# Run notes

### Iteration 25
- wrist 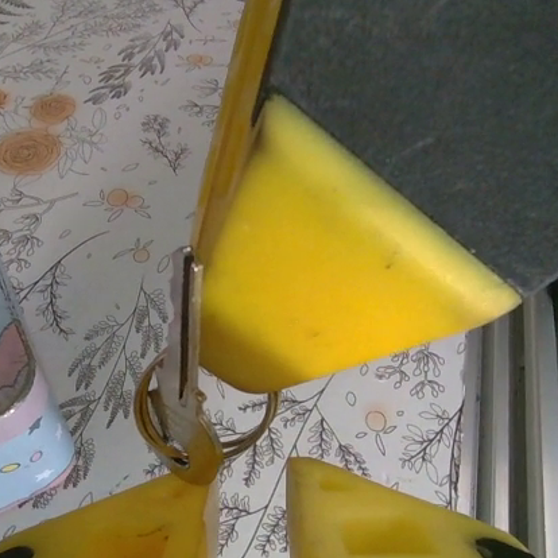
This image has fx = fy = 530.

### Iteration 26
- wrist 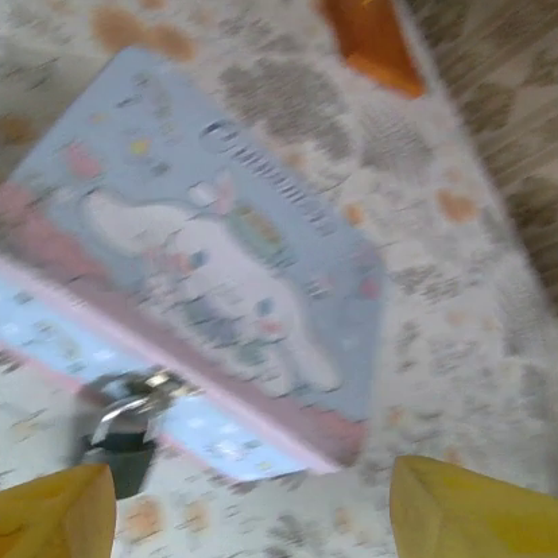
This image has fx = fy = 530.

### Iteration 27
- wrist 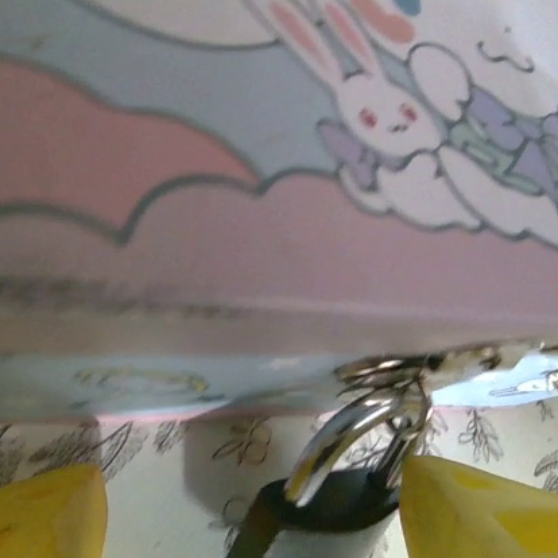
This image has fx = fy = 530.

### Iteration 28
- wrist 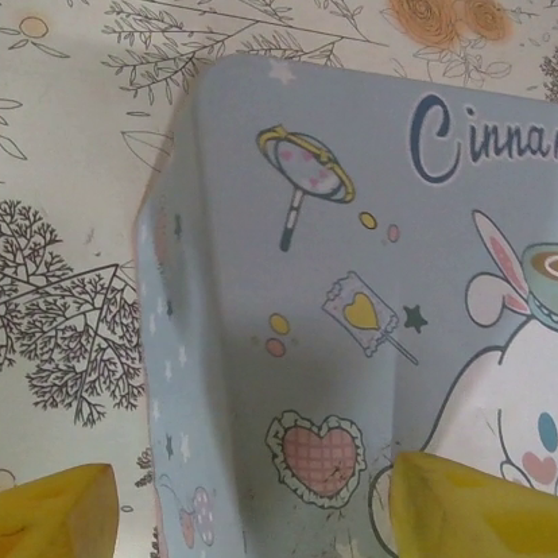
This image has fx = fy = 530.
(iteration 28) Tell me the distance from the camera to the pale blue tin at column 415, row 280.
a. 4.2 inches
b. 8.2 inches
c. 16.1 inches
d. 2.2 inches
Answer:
a.
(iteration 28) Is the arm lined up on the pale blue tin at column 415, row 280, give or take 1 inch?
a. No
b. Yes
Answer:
a.
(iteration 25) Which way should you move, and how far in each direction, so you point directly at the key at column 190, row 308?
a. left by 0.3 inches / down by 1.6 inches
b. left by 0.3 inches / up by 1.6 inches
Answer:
b.
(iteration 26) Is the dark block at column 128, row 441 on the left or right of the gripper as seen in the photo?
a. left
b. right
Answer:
a.
